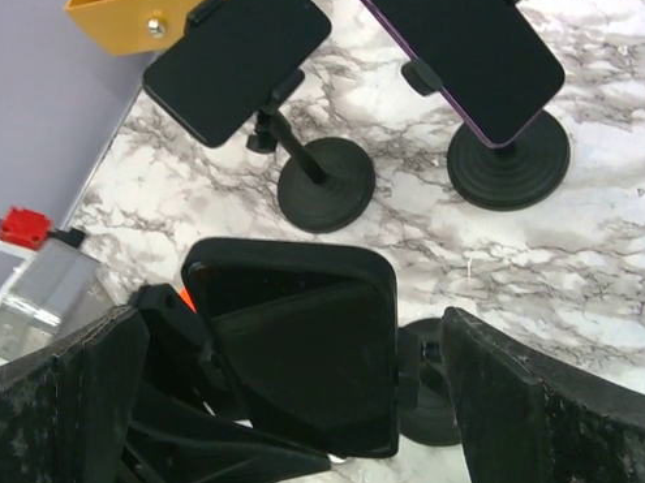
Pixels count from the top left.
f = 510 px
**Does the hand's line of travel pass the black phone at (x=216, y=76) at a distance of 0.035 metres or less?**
Nope.

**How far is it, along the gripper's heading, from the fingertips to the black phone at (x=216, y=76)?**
24.3 centimetres.

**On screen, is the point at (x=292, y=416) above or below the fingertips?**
Below.

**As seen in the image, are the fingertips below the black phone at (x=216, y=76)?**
Yep.

